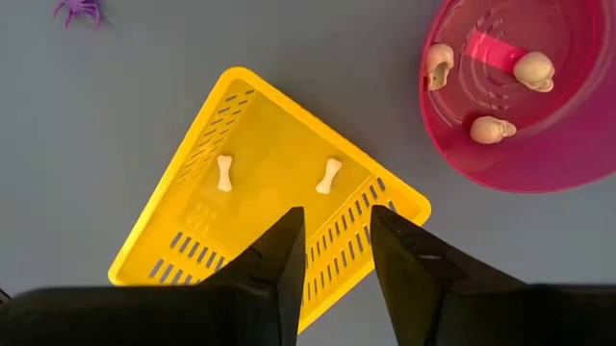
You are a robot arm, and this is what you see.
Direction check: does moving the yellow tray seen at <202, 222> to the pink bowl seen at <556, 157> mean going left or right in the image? right
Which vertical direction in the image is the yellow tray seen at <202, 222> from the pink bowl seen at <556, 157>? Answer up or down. down
